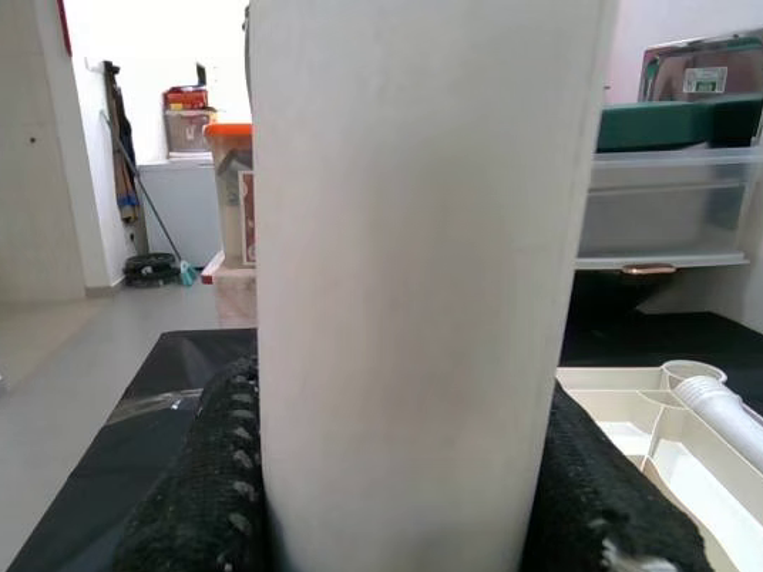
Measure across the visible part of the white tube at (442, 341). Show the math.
Actual size ≈ 3.1 cm
Edges: (259, 341), (558, 341)
Size in the image = 558 − 259 = 299 px
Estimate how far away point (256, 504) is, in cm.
6.3
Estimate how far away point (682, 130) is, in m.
0.785
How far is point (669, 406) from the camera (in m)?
0.530
